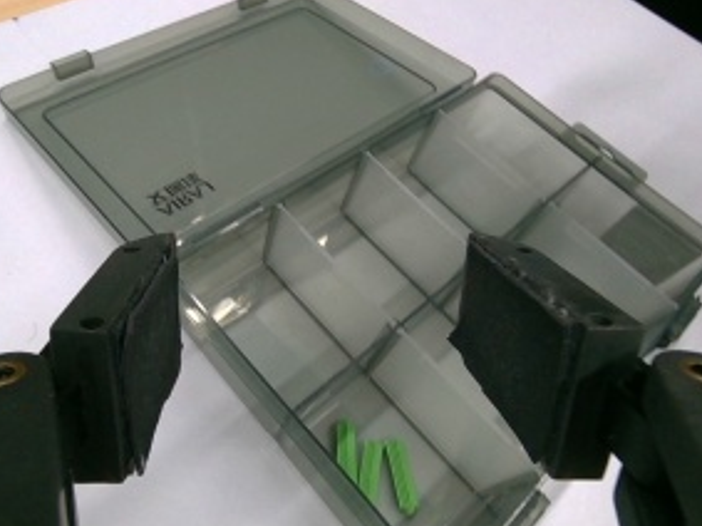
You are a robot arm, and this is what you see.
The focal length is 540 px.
Depth reading at the spot at pixel [162, 331]? (Unit: centimeters) Leave out the unit.
8.8
Depth reading at the spot at pixel [542, 296]? (Unit: centimeters) Leave out the unit.
8.6
Out of the spot at pixel [281, 122] and the spot at pixel [13, 281], which is closer in?
spot at pixel [13, 281]
